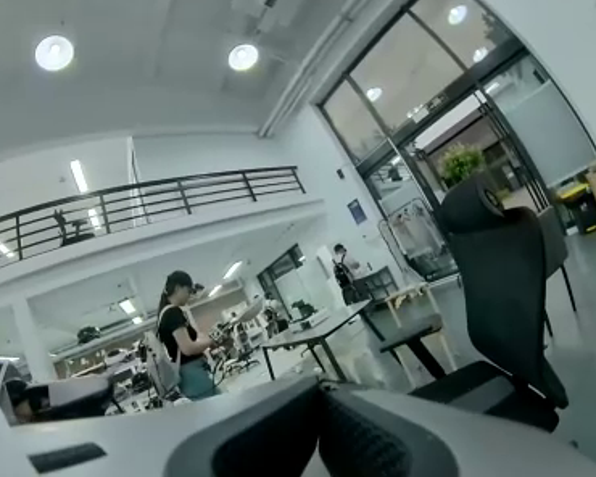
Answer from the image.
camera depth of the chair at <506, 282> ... 58 centimetres
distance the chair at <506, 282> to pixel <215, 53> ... 570 centimetres
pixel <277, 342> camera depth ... 213 centimetres
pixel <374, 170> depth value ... 445 centimetres
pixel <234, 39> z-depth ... 400 centimetres
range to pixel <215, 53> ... 414 centimetres
